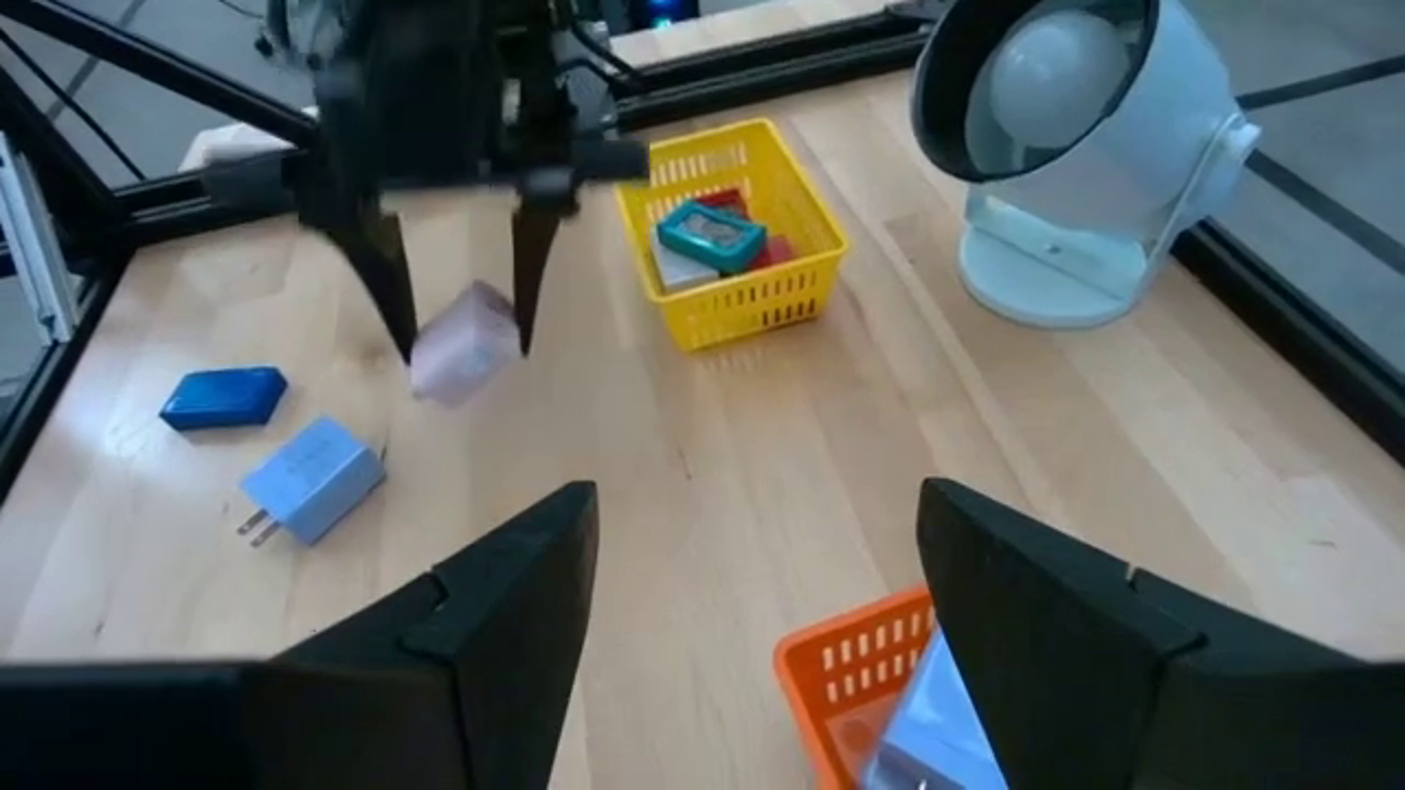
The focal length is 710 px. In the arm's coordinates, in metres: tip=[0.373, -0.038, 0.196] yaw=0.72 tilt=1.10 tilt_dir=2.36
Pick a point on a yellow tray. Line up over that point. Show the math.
Yellow tray: pixel (754, 303)
Where the gripper would land: below the picture
Gap right in the picture ≈ -0.004 m
Gap up in the picture ≈ 0.241 m
Picture right, in the arm's axes = (cos(yaw), sin(yaw)) = (cos(0.72), sin(0.72)) = (0.752, 0.659)
Picture up, in the arm's axes = (-sin(yaw), cos(yaw)) = (-0.659, 0.752)
Move = gap right * picture right + gap up * picture up = -0.004 * (0.752, 0.659) + 0.241 * (-0.659, 0.752) = (-0.162, 0.179) m
Goal = tip + move = (0.373, -0.038) + (-0.162, 0.179) = (0.211, 0.141) m
Length of the move = sqrt((-0.162)^2 + 0.179^2) = 0.241 m
Already lined up (within 0.02 m)? 0.241 >= 0.02, so no
